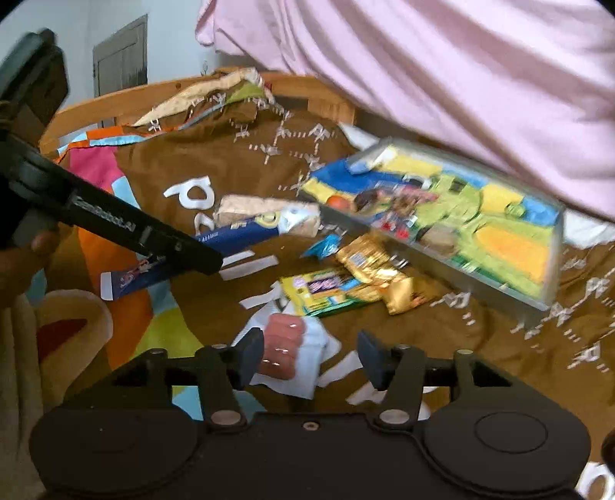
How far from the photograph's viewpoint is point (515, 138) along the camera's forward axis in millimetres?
356

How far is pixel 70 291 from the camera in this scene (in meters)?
0.207

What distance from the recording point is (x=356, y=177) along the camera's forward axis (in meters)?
0.454

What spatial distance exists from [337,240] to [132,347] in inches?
9.56

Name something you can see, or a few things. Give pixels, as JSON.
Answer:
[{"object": "pink sausage pack", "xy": [282, 348]}]

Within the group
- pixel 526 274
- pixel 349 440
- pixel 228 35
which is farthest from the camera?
pixel 228 35

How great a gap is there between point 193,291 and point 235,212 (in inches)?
4.85

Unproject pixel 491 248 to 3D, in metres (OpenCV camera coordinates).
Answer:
(0.229, -0.022, 0.316)

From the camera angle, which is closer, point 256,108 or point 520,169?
point 520,169

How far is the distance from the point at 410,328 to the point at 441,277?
75 millimetres

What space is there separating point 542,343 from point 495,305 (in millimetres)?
74

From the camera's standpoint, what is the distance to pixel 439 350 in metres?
0.234

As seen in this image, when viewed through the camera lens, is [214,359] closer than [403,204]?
Yes

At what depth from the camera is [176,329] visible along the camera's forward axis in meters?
0.206

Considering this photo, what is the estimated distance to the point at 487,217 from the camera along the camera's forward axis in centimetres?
35.8

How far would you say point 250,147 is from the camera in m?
0.433

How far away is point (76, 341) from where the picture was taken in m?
0.187

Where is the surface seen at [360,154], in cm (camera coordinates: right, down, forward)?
(8.3, -19.1, 46.1)
